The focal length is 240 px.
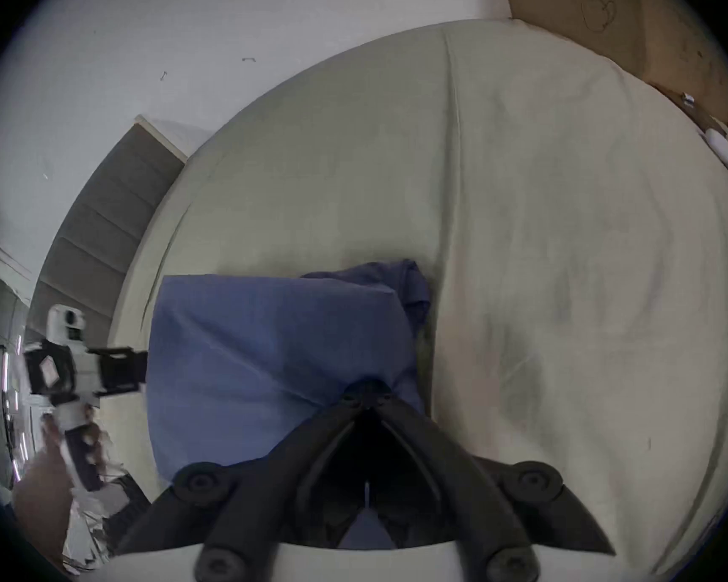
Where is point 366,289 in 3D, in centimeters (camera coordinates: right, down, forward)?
(0.1, 0.0, 11.5)

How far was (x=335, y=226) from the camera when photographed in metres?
0.171

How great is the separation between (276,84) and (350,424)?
105.0 cm

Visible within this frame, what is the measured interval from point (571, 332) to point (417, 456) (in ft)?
0.299

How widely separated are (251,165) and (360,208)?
0.821 feet

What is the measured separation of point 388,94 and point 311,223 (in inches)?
8.39

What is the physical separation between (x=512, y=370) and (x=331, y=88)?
0.487m

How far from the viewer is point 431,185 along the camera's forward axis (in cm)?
15.0

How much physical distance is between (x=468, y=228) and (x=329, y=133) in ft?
0.696

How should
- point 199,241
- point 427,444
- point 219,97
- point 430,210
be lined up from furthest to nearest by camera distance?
1. point 219,97
2. point 199,241
3. point 430,210
4. point 427,444

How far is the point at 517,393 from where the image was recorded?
8.8 cm

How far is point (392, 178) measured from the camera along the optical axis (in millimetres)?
167

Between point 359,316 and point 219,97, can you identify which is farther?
point 219,97

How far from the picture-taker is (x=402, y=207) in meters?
0.153

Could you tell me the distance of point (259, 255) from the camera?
0.648 ft

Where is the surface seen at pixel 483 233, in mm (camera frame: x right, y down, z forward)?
(68, -32, 123)

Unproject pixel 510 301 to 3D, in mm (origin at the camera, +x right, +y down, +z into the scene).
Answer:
(72, 6, 105)

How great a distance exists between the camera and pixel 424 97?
7.98 inches

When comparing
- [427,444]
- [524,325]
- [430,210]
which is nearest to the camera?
[427,444]

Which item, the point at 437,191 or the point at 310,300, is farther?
the point at 437,191

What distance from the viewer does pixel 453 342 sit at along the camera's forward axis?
11.0cm

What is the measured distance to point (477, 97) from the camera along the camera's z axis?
17.2 centimetres
